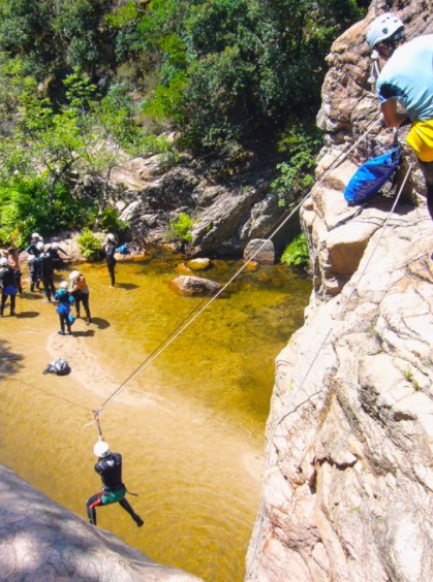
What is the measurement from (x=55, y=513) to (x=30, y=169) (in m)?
17.9

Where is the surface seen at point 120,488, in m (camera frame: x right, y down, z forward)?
(-1.31, 2.69, 6.55)

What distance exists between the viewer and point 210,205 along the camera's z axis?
1853 centimetres

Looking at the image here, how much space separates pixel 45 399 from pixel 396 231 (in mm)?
7217

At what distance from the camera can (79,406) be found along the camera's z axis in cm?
967

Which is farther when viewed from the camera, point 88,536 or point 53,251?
point 53,251

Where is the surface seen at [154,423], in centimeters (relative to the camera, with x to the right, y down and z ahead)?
(-120, 255, 936)

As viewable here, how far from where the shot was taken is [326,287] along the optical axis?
804 cm

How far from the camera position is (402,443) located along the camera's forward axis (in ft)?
12.6

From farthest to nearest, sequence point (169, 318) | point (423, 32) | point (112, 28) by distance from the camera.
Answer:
point (112, 28) → point (169, 318) → point (423, 32)

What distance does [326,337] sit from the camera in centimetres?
623

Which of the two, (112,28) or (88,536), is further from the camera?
(112,28)

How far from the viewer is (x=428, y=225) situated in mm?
6451

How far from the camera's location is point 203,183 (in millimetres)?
19135

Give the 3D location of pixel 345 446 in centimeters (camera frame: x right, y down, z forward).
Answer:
(116, 140, 448)

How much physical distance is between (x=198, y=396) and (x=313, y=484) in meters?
5.35

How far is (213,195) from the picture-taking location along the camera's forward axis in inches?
732

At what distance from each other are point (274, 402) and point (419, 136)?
3872 millimetres

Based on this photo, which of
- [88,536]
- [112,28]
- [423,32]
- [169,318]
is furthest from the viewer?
[112,28]

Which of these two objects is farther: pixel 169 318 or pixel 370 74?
pixel 169 318

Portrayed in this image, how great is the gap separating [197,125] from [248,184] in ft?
9.91

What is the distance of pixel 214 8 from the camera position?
1743 centimetres

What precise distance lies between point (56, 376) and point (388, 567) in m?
8.49
